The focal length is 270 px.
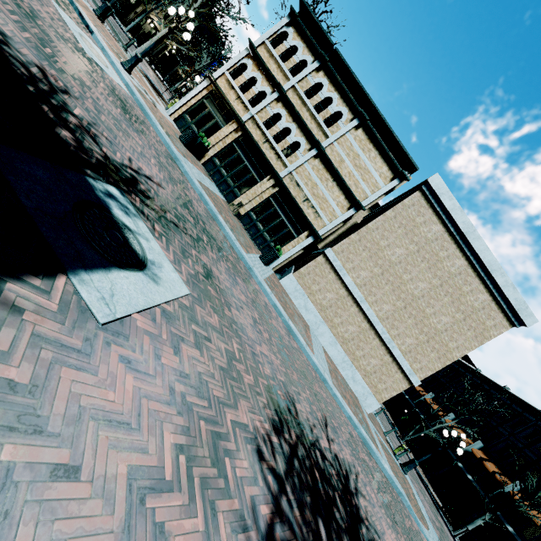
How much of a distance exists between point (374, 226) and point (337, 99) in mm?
7397

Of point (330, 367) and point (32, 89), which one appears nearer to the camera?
point (32, 89)

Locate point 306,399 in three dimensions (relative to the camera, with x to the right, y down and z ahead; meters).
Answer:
(0.90, 3.23, 6.78)

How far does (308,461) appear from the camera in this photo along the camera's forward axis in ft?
15.2

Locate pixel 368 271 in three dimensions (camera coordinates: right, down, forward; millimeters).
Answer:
(5606, 73, 15531)

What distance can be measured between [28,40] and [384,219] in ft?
49.4

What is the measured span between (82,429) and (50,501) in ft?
1.29

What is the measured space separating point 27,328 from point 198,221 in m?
6.20

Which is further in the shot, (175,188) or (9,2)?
(175,188)

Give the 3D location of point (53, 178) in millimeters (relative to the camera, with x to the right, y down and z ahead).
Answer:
(-2445, -1034, 3051)

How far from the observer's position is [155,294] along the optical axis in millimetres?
3500

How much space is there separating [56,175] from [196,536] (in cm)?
381

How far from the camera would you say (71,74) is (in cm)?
566

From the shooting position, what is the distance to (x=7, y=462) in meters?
1.37

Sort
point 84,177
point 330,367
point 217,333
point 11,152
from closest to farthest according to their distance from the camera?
point 11,152
point 84,177
point 217,333
point 330,367

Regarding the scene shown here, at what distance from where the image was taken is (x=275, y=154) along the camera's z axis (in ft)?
51.4

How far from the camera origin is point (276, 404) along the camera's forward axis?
4910mm

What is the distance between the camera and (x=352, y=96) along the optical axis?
15078mm

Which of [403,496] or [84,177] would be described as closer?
[84,177]

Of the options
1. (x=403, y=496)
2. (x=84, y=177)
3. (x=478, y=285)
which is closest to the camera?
(x=84, y=177)

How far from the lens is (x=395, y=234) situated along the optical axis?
15289mm

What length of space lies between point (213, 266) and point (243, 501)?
15.1 ft

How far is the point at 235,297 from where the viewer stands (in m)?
6.60
